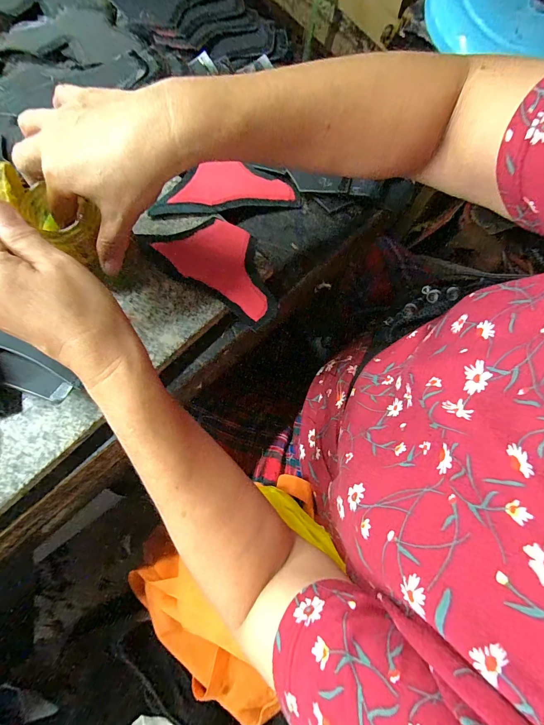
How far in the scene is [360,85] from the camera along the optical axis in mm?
214

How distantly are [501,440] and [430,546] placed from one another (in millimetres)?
69

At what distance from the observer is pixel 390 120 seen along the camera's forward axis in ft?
0.739

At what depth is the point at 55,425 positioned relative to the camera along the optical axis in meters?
0.304

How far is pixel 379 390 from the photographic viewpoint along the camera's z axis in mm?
326

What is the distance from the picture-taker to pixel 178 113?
0.197 metres

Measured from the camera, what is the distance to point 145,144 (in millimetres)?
204

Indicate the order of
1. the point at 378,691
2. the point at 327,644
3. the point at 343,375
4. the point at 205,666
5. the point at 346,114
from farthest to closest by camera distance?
the point at 205,666
the point at 343,375
the point at 346,114
the point at 327,644
the point at 378,691

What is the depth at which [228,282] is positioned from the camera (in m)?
0.330

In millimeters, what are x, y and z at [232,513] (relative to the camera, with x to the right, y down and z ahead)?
(-28, 109, 238)

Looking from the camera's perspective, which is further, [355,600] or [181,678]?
[181,678]

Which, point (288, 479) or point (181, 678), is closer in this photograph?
point (288, 479)

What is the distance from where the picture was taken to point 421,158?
0.254 meters

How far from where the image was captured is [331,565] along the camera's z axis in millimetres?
255

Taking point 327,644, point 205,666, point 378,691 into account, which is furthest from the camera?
point 205,666

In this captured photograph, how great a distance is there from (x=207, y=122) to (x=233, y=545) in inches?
10.88

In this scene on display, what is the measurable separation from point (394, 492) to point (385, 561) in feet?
0.141

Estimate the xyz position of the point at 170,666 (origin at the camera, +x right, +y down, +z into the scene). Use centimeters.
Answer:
(-13.9, 41.6, 45.4)

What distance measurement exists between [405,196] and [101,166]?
289 millimetres

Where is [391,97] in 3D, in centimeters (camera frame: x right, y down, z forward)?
(7.8, -17.4, 21.7)

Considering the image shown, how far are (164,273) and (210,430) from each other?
277mm

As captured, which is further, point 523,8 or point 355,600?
point 523,8

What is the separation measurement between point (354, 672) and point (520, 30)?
78.0cm
